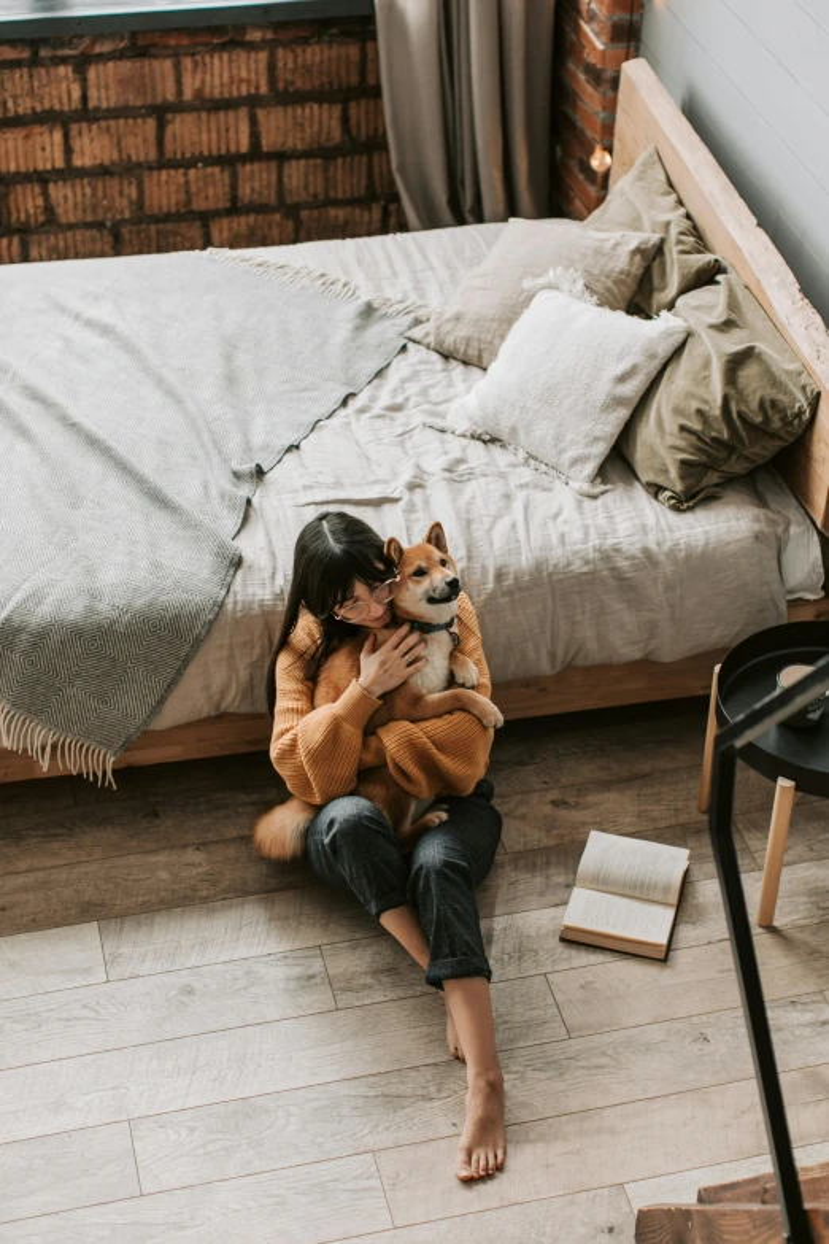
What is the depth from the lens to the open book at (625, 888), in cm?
223.1
